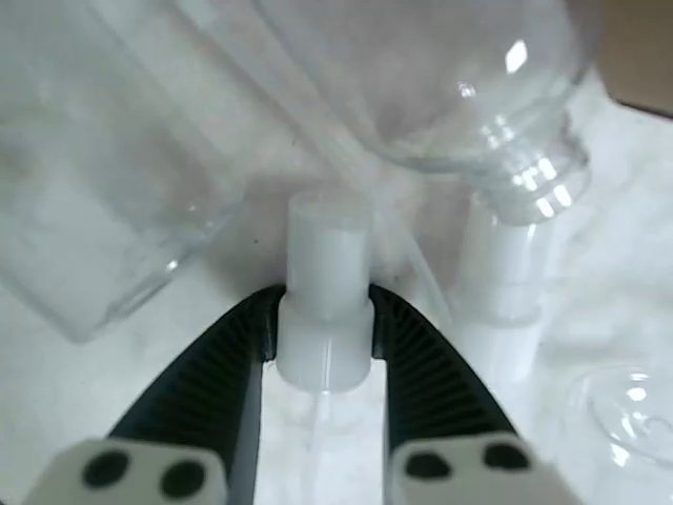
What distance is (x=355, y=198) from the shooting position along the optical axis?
119 mm

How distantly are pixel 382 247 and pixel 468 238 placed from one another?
0.023 metres

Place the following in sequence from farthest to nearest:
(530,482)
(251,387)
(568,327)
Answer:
(568,327), (251,387), (530,482)

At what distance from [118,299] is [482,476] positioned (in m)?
0.100

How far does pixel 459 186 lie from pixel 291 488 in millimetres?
112

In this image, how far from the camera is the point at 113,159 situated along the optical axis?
0.112 m

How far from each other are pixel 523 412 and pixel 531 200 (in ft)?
0.249

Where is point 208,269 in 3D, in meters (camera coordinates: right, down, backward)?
(-0.036, 0.005, -0.126)

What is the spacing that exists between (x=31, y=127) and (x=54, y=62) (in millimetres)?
16

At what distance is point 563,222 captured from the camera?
0.411ft

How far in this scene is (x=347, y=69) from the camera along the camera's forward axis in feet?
0.351

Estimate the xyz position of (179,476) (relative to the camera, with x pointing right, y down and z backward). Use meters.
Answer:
(-0.025, 0.034, -0.072)

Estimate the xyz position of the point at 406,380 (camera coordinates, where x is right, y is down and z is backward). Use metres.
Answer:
(0.013, 0.026, -0.098)

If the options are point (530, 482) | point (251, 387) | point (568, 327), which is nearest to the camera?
point (530, 482)

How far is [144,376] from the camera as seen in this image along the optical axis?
0.137 metres

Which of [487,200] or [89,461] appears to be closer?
[89,461]

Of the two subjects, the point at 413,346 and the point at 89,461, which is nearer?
the point at 89,461

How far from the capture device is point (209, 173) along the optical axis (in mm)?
115

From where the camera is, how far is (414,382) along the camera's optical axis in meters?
0.097

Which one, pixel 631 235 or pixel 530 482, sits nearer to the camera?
pixel 530 482

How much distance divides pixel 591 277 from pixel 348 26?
9.2 cm

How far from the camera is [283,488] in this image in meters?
0.158

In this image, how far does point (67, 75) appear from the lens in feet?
0.344
